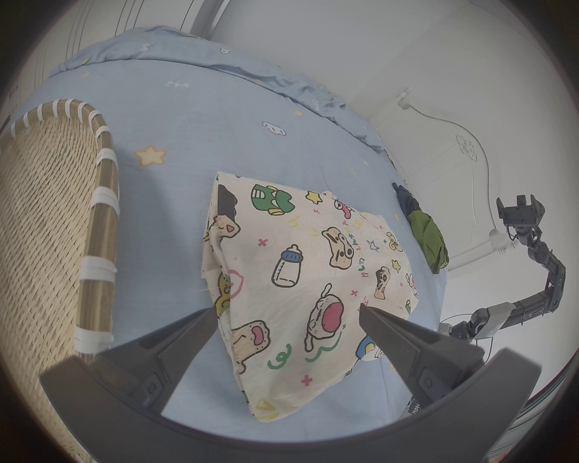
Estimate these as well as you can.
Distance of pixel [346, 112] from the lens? 24.8 in
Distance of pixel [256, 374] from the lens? 3.4 in
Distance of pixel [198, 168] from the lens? 6.0 in
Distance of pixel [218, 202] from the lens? 5.1 in
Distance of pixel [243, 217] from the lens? 5.4 in
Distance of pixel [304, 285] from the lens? 5.1 in
